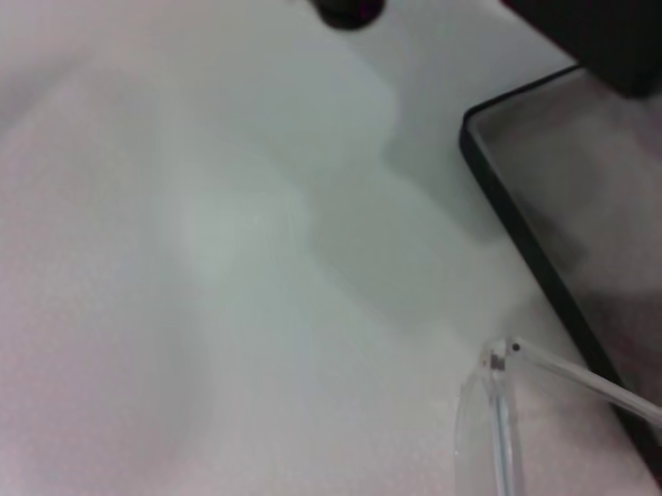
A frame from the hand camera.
* **proximity winner the spot at (x=601, y=207) vs the spot at (x=231, y=81):** spot at (x=601, y=207)
* **d(the spot at (x=248, y=284), the spot at (x=352, y=313)) (cm):** 3.9
* **the spot at (x=82, y=257) camera depth (cm):** 23.8
